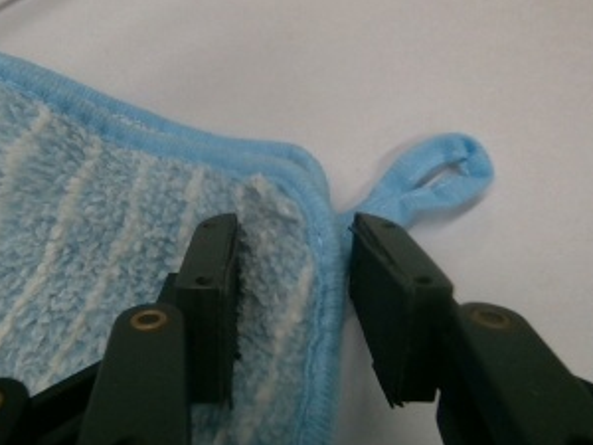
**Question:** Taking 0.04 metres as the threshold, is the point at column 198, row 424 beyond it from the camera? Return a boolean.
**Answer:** true

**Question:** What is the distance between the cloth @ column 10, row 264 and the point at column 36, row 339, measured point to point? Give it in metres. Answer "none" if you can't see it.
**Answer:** 0.020 metres

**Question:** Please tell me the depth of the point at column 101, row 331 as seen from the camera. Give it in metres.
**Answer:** 0.092 metres

